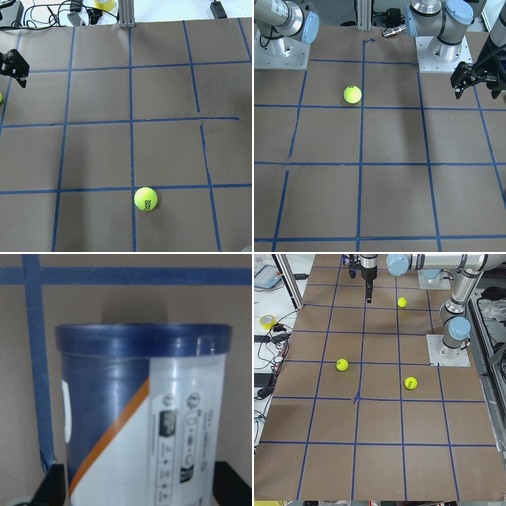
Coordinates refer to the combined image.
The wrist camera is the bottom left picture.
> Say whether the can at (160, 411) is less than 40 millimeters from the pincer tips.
no
